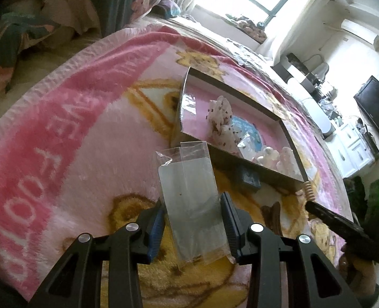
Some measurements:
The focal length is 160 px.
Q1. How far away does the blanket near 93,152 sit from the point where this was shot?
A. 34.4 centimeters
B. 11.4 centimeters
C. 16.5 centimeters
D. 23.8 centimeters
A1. C. 16.5 centimeters

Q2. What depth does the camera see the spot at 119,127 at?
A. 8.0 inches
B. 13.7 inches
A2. A. 8.0 inches

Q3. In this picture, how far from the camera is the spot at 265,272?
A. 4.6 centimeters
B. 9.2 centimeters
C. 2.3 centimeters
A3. A. 4.6 centimeters

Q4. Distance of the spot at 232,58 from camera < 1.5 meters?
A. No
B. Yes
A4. B. Yes

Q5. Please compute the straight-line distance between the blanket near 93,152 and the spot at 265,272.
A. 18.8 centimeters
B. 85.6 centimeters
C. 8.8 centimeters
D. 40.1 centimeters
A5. A. 18.8 centimeters

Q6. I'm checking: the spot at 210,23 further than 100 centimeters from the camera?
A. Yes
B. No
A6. A. Yes

